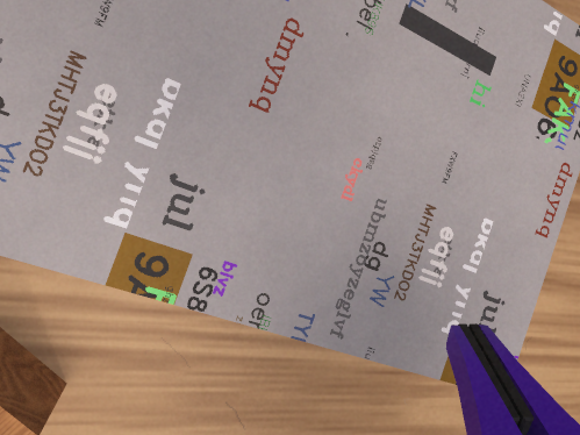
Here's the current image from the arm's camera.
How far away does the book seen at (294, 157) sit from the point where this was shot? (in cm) ~14.1 cm
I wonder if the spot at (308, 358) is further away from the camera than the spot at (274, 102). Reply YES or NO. YES
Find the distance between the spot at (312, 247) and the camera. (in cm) ~14.4 cm
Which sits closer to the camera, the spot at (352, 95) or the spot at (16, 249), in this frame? the spot at (16, 249)
